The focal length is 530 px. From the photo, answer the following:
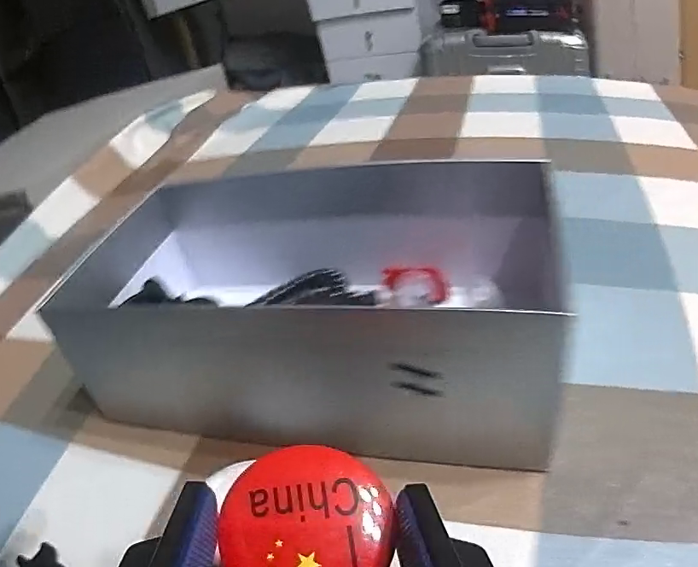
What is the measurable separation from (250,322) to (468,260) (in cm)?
11.5

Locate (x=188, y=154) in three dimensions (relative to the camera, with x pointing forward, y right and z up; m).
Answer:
(0.495, -0.156, 0.132)

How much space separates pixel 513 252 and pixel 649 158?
196 millimetres

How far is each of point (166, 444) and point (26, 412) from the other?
96 mm

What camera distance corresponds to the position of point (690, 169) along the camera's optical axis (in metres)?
0.304

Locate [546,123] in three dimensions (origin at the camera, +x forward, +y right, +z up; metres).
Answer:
(0.395, 0.161, 0.134)

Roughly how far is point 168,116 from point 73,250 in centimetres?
24.9

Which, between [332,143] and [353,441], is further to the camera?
[332,143]

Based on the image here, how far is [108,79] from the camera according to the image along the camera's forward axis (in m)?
1.863

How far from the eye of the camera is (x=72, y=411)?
0.713 ft

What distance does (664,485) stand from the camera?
5.43 inches

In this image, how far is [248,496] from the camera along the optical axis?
0.368 feet

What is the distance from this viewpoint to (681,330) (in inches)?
7.50

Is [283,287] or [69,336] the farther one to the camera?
[283,287]

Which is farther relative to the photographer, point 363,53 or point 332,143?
point 363,53

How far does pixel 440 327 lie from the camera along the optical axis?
130mm

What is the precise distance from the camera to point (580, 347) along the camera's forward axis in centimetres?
19.5
